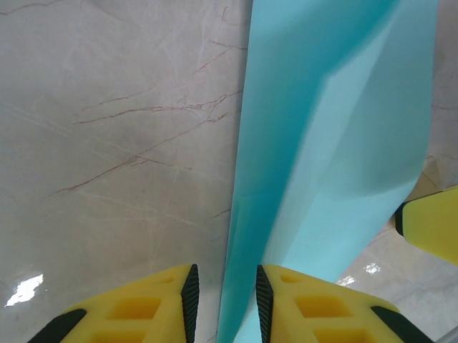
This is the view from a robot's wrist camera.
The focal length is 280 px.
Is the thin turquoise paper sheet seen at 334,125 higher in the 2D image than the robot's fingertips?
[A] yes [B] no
A
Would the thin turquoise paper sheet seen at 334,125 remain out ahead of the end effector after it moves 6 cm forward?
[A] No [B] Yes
A
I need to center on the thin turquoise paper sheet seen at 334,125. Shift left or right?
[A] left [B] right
B
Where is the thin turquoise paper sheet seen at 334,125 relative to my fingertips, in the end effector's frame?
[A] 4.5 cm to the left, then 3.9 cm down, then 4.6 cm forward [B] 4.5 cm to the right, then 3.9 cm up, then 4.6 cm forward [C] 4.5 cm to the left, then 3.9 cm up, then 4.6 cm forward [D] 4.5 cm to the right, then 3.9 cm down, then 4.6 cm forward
B
